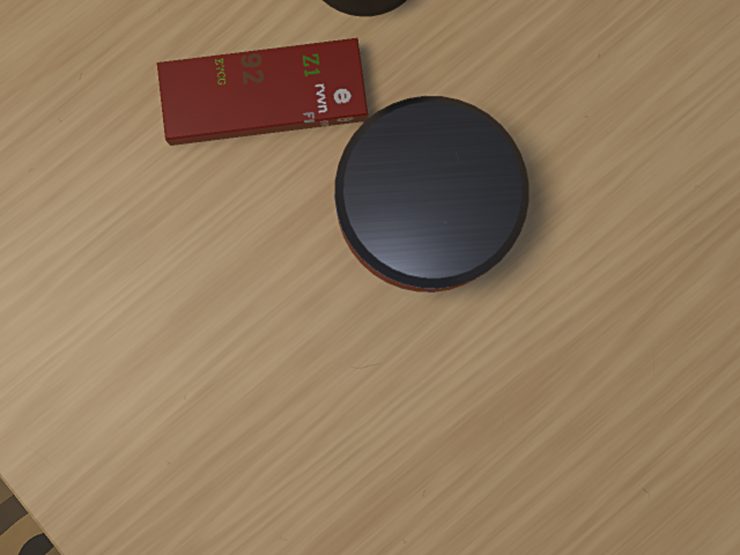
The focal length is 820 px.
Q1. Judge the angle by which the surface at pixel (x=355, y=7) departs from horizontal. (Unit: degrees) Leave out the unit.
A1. 90

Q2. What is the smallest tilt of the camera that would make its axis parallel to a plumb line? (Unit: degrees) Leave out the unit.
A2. 5

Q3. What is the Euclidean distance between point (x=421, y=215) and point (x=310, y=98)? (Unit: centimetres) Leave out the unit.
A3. 8

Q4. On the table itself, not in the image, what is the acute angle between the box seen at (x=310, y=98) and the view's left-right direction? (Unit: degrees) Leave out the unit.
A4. 7

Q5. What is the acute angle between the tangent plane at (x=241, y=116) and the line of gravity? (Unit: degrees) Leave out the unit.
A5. 90

